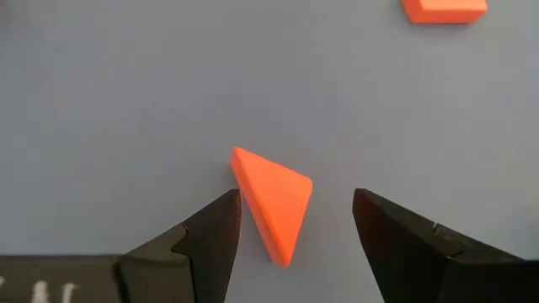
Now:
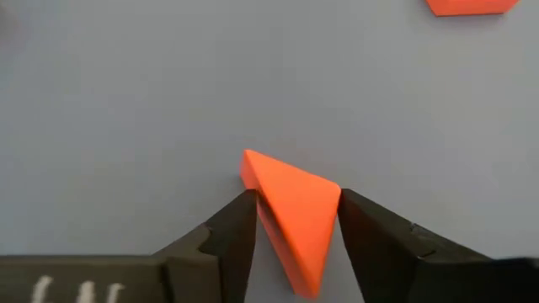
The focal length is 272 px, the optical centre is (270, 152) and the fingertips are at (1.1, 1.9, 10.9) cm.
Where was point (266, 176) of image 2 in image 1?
[252, 171]
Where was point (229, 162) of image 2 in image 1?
[220, 154]
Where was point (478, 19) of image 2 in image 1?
[449, 28]
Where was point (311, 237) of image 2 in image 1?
[288, 222]
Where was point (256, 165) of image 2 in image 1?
[243, 161]
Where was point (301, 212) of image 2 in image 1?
[281, 202]
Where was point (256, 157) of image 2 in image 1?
[243, 154]
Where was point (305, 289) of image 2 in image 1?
[280, 260]
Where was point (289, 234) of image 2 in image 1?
[270, 219]
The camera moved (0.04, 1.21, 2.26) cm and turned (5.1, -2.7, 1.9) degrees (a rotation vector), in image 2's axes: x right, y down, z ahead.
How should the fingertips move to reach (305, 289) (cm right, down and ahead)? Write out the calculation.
Same point in image 1: (280, 260)
Lens distortion: small
Without the rotation = (280, 260) rotated by (-5.1, 2.7, -1.9) degrees = (298, 289)
Shift in x = 298 - 305 = -7 px, too small to triangulate
Estimated depth ≈ 9.3 cm
Right of the camera = (x - centre x) · depth / focal length = (305 - 270) · 9.3 / 272 = 1.2 cm
Down from the camera = (y - centre y) · depth / focal length = (289 - 152) · 9.3 / 272 = 4.7 cm
From the fingertips = (right, down, depth) - fingertips = (1.2, 4.7, 9.3) - (1.1, 1.9, 10.9) = (0.1, 2.8, -1.6) cm
Between the fingers? no
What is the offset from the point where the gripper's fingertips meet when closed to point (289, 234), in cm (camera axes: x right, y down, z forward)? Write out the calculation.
Same point in image 1: (270, 219)
Lens distortion: small, but the point shifts too little to triangulate reliably
Estimated depth ≈ 9.0 cm
Right of the camera = (x - centre x) · depth / focal length = (289 - 270) · 9.0 / 272 = 0.6 cm
Down from the camera = (y - centre y) · depth / focal length = (234 - 152) · 9.0 / 272 = 2.7 cm
From the fingertips = (right, down, depth) - fingertips = (0.6, 2.7, 9.0) - (1.1, 1.9, 10.9) = (-0.5, 0.8, -1.9) cm
Between the fingers? yes
